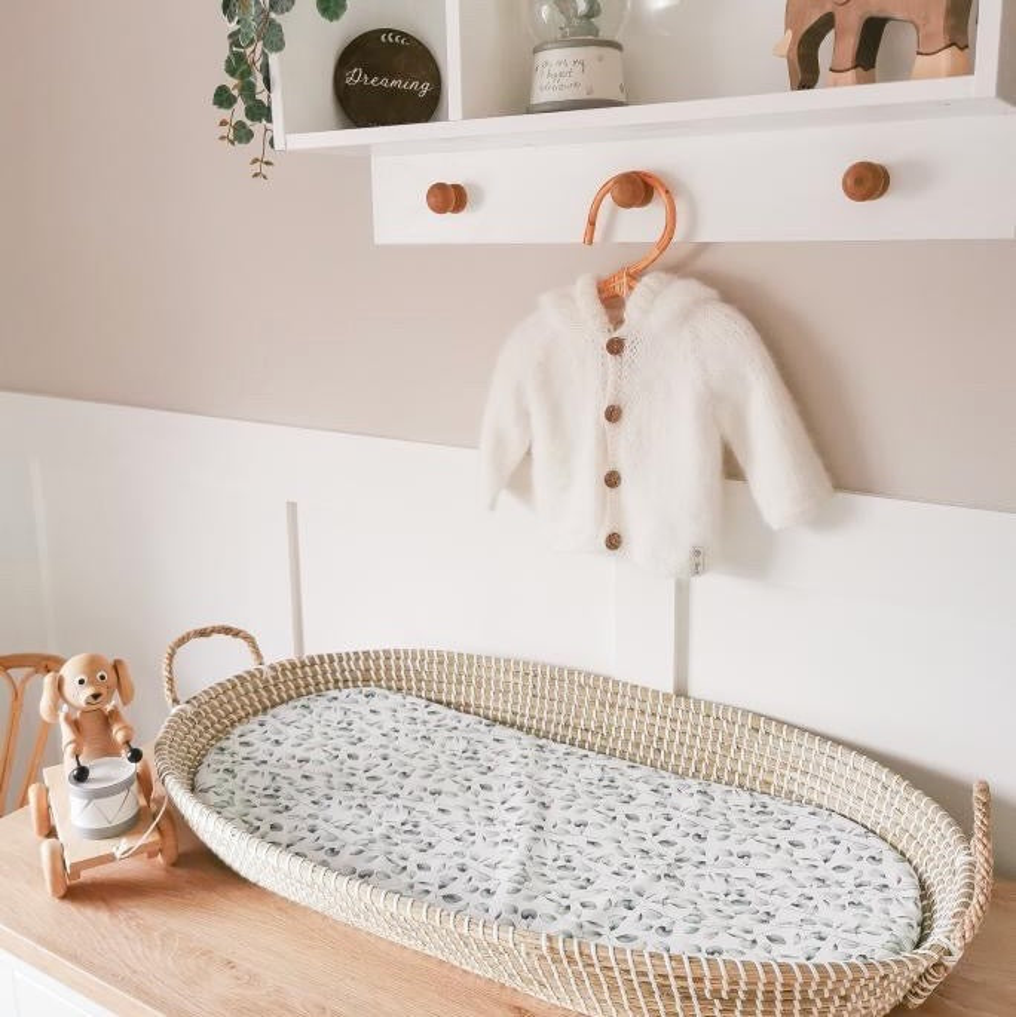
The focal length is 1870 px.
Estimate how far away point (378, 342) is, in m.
1.890
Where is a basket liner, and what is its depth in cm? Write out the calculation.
Pixel: (557, 832)
Endpoints: (213, 754), (920, 915)
Apparent size = sqrt((920 - 213)^2 + (915 - 754)^2) = 725 px
True size ≈ 62.0 cm
Distance from the camera = focal length * true size / apparent size = 1870 * 62.0 / 725 = 159.9 cm
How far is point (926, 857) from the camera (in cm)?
152.0
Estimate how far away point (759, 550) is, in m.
1.680
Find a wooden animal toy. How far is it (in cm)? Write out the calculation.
Pixel: (94, 778)
Endpoints: (88, 653), (100, 864)
Apparent size = sqrt((100 - 88)^2 + (864 - 653)^2) = 211 px
True size ≈ 18.3 cm
Distance from the camera = focal length * true size / apparent size = 1870 * 18.3 / 211 = 162.2 cm
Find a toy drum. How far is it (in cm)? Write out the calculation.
Pixel: (104, 799)
Endpoints: (89, 839), (121, 759)
Apparent size = sqrt((121 - 89)^2 + (839 - 759)^2) = 86 px
True size ≈ 7.4 cm
Distance from the camera = focal length * true size / apparent size = 1870 * 7.4 / 86 = 160.9 cm
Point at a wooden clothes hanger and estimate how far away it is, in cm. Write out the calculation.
Pixel: (632, 198)
Endpoints: (617, 299), (642, 169)
Apparent size = sqrt((642 - 617)^2 + (299 - 169)^2) = 132 px
True size ≈ 11.1 cm
Distance from the camera = focal length * true size / apparent size = 1870 * 11.1 / 132 = 157.2 cm
